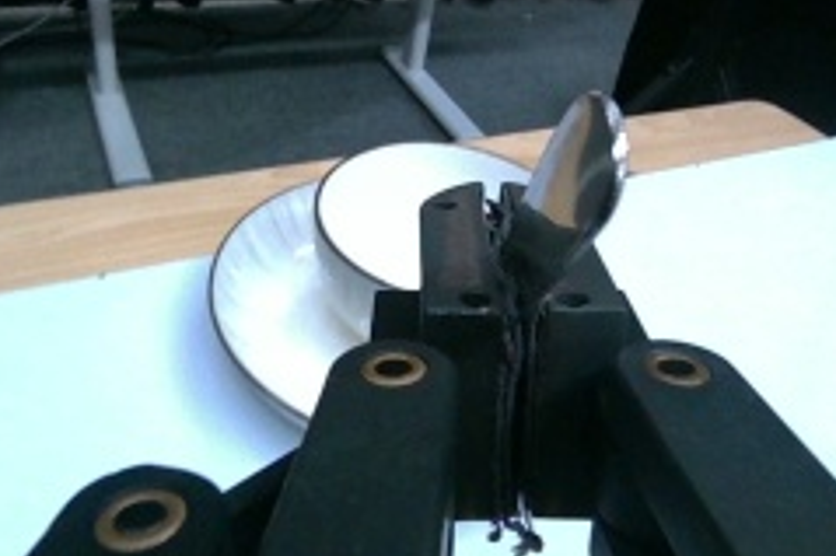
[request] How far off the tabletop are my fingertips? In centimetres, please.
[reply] 18.2
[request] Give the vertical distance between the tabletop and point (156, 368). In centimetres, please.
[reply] 0.0
